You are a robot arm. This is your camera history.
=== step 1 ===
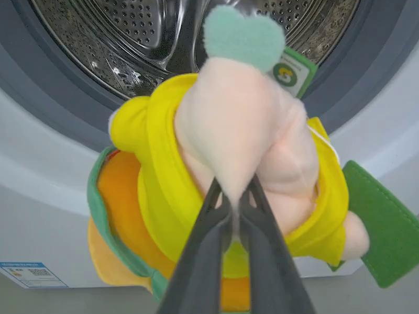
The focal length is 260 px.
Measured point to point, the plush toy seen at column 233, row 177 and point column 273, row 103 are 0.033 m apart.
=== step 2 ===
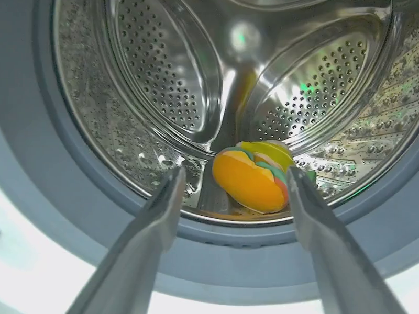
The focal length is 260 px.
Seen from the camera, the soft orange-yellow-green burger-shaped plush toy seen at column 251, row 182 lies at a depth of 0.423 m.
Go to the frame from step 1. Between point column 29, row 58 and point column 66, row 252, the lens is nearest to point column 29, row 58.
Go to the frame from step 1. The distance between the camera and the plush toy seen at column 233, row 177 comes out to 0.093 m.
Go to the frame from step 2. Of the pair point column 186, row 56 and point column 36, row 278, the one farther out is point column 186, row 56.
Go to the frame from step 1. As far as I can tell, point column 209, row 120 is 0.098 m from the camera.
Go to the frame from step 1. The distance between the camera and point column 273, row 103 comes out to 0.099 m.
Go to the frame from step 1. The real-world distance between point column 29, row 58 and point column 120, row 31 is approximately 0.361 m.
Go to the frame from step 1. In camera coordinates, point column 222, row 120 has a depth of 0.096 m.
